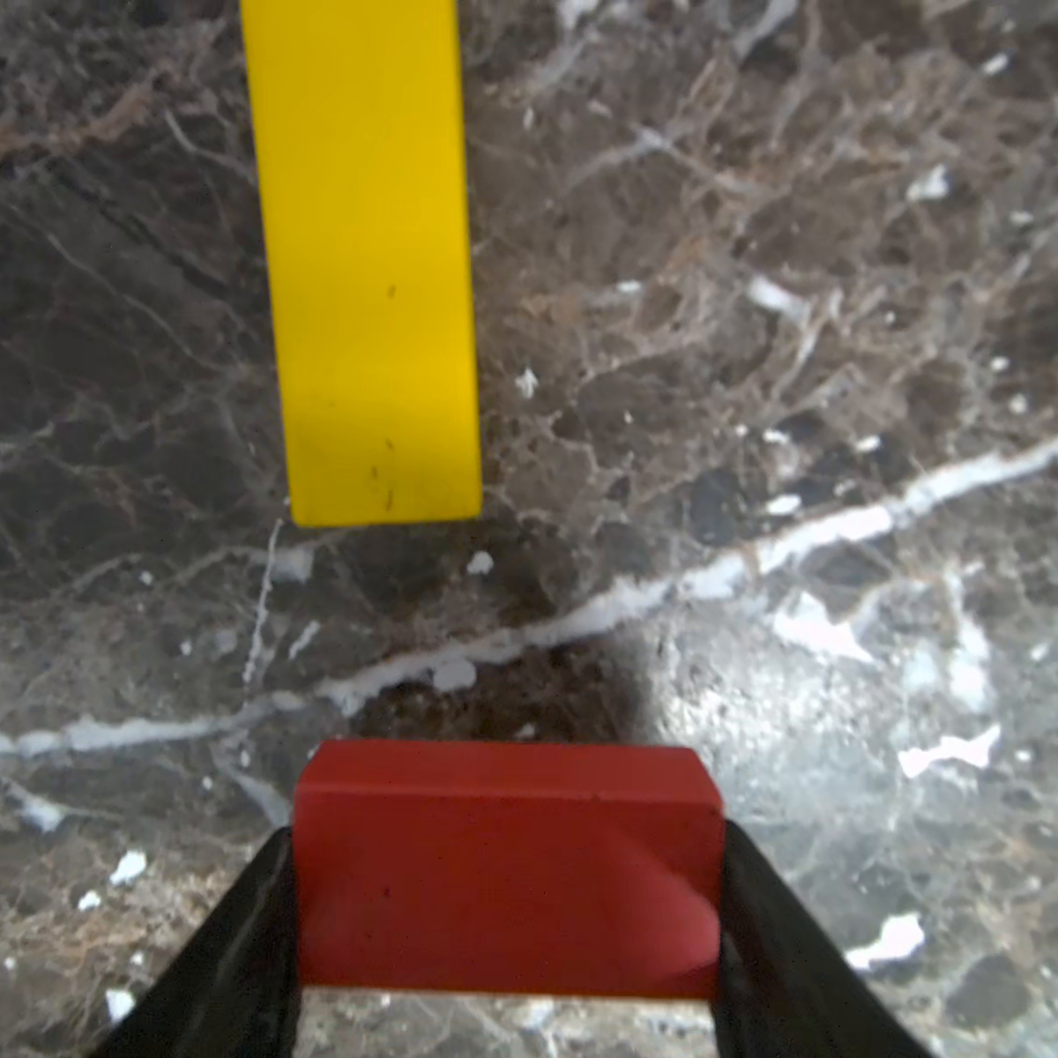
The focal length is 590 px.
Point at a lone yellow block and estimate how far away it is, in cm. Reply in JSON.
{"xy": [373, 275], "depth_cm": 8.6}
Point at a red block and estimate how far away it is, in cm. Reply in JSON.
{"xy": [505, 872], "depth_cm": 8.2}
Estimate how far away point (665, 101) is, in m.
0.095
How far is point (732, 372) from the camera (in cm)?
10.0
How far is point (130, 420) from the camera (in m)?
0.105
